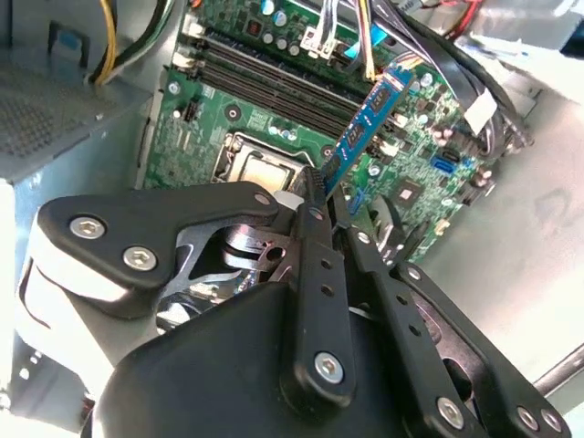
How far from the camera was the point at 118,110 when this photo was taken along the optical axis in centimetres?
21.8

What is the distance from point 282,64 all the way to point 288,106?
0.032 meters

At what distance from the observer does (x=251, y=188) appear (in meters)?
0.120

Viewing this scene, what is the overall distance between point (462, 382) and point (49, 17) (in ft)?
1.015

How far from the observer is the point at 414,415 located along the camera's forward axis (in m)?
0.067

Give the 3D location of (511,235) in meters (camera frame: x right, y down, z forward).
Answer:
(0.146, 0.013, 0.238)

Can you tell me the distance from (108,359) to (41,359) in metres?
0.209

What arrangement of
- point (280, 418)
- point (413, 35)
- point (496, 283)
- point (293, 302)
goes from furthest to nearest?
point (496, 283) → point (413, 35) → point (293, 302) → point (280, 418)

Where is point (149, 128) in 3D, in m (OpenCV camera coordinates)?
(-0.108, -0.067, 0.274)

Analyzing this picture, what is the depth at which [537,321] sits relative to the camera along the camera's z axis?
19.9 centimetres

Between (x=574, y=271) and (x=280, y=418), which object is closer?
(x=280, y=418)

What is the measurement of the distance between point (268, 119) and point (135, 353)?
0.724 feet

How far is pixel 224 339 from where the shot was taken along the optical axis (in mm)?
70

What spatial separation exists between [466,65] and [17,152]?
0.698 ft

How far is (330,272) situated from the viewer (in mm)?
95

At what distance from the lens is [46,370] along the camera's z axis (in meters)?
0.222

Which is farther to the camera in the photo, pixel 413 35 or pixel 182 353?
pixel 413 35

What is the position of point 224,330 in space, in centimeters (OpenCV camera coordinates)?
(-1.3, 2.3, 7.2)

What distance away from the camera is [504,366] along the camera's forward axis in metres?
0.093

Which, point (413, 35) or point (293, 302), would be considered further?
point (413, 35)

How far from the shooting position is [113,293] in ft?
0.225

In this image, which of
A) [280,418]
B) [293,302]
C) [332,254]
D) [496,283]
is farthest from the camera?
[496,283]
